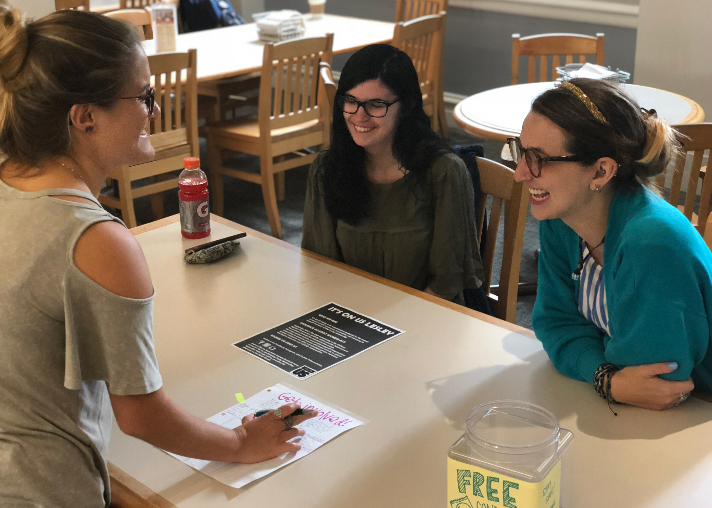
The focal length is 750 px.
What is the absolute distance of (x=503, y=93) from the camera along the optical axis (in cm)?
334

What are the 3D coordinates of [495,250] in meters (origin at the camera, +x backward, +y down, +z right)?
(-2.87, -0.01, 0.53)

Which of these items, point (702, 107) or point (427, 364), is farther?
point (702, 107)

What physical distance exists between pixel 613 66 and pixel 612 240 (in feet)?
12.2

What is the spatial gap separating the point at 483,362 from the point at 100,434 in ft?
2.25

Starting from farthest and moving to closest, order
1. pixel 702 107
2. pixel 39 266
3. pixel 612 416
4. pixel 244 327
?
pixel 702 107 → pixel 244 327 → pixel 612 416 → pixel 39 266

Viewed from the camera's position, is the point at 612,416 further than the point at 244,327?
No

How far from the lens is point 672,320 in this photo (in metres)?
1.17

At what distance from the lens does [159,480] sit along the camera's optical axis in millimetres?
1122

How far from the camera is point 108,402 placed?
112 centimetres

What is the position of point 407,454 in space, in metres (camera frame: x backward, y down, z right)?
(-1.15, 0.31, 0.08)

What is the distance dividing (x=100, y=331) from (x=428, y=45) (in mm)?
3891

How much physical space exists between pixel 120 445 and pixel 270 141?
2.67 metres

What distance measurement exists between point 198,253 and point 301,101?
4185mm

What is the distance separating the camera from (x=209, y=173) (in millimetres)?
4461

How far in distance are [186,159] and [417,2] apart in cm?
375

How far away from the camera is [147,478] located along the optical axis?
1125 mm

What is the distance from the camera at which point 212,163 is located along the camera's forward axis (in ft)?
13.1

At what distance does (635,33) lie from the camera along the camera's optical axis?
4.50 metres

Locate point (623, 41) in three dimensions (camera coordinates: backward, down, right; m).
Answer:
(-4.56, -1.30, 1.63)

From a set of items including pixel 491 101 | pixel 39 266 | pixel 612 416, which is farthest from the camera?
pixel 491 101

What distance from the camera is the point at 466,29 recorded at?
17.4 feet

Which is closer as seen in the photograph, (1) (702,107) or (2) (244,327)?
(2) (244,327)
